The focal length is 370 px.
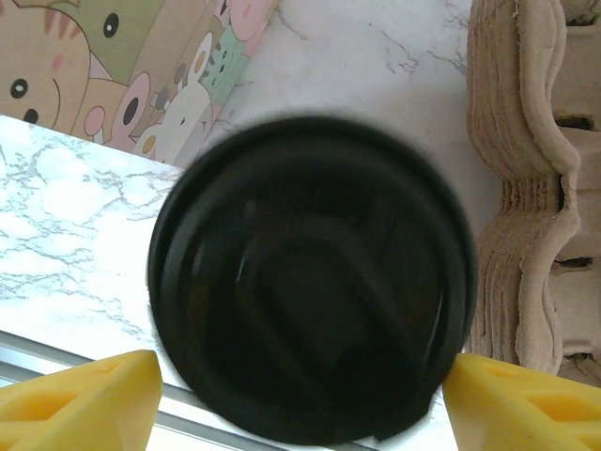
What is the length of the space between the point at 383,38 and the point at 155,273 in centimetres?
18.3

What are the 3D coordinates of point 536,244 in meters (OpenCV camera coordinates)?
(0.085, 0.006, 0.133)

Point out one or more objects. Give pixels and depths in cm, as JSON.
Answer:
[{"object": "takeout coffee", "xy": [309, 282], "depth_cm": 8.1}]

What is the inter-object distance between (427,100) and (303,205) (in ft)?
0.514

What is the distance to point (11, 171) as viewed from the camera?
20.1 cm

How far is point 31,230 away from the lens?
20.3 cm

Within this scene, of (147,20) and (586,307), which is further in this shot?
(586,307)

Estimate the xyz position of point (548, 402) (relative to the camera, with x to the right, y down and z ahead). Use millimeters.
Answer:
(47, 33, 70)

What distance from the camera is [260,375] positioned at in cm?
8.2

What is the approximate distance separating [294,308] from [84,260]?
172 mm

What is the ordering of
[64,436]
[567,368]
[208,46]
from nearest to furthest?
[64,436] < [208,46] < [567,368]

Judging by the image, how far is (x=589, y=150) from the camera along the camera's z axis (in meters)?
0.143

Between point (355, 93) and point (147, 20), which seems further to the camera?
point (355, 93)

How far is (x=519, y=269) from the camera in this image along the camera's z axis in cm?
13.6

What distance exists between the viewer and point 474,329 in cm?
16.9

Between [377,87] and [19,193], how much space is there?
206 millimetres

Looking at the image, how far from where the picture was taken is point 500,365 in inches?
3.19

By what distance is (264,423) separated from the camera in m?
0.081
